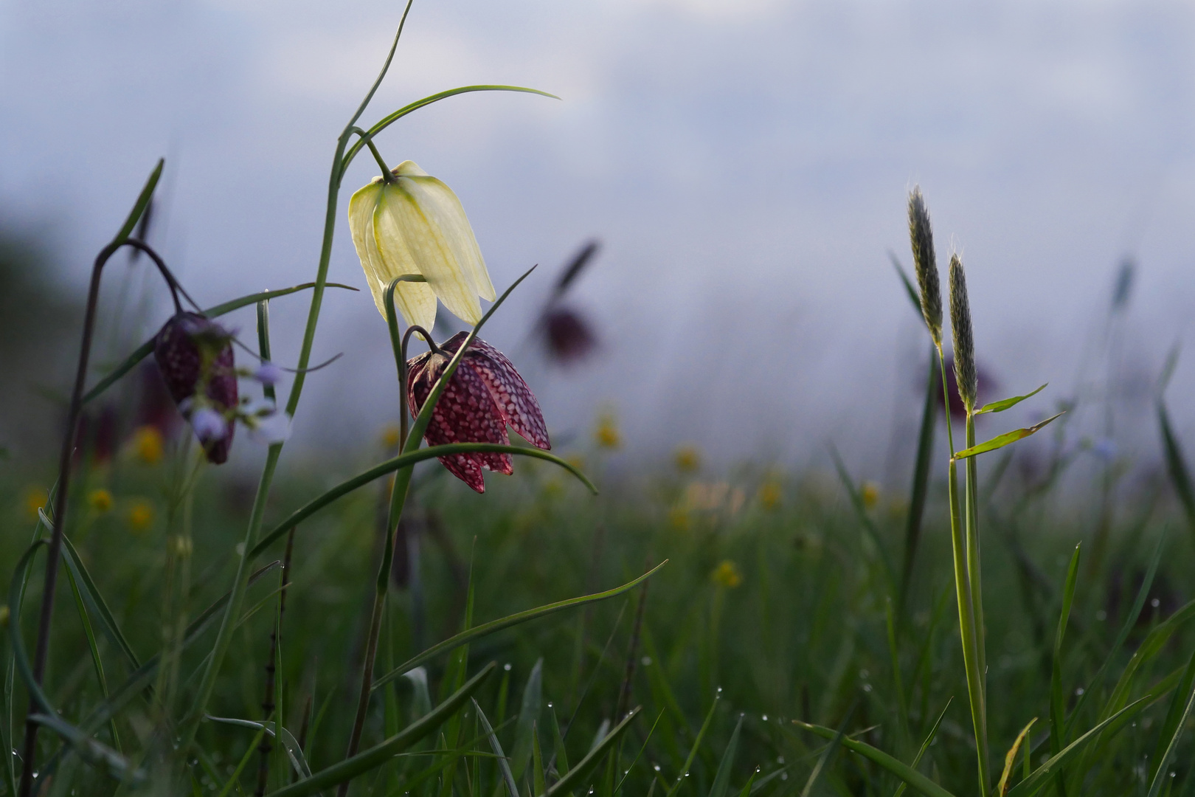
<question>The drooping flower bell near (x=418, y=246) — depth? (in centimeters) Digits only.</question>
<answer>30.4</answer>
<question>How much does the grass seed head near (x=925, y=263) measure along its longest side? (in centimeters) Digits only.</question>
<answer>3.4</answer>
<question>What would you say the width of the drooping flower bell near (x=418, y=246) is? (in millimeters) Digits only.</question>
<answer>29</answer>
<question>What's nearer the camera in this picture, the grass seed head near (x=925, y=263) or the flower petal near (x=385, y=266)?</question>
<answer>grass seed head</answer>
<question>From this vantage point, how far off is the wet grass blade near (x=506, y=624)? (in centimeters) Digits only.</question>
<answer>26.8</answer>
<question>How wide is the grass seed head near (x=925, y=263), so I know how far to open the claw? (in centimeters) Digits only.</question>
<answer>0.5</answer>
